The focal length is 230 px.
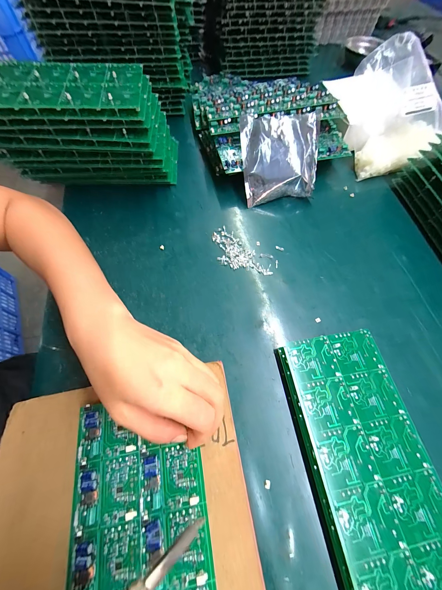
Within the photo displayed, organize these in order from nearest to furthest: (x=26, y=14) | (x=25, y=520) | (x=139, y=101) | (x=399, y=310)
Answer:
(x=25, y=520)
(x=139, y=101)
(x=399, y=310)
(x=26, y=14)

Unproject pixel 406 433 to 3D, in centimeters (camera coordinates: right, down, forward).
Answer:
(18.2, 13.6, 22.8)

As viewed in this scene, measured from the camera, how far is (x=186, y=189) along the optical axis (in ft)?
1.312

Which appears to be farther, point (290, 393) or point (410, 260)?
point (410, 260)

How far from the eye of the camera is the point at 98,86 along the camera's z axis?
11.31 inches

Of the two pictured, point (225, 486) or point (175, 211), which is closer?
point (225, 486)

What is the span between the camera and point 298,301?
0.308 meters

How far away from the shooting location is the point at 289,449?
0.230 meters

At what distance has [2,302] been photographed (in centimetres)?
99.8

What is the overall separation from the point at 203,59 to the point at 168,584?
100.6 cm

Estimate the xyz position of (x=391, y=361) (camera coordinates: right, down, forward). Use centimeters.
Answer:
(20.8, 8.1, 28.3)

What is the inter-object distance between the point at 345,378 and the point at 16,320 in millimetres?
1322

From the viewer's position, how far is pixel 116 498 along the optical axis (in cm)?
19.0

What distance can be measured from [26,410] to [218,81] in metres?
0.699

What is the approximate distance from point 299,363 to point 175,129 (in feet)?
1.697

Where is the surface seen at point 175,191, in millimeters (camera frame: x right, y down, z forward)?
(-78, -178, 397)

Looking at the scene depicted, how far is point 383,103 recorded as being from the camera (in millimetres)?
418

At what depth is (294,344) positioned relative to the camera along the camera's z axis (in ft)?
0.857

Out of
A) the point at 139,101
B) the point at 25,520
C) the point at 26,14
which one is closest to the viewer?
the point at 25,520

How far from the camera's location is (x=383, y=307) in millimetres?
316

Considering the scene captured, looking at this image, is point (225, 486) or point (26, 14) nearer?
point (225, 486)

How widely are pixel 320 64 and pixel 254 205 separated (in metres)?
0.816

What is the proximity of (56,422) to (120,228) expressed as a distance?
0.263 meters
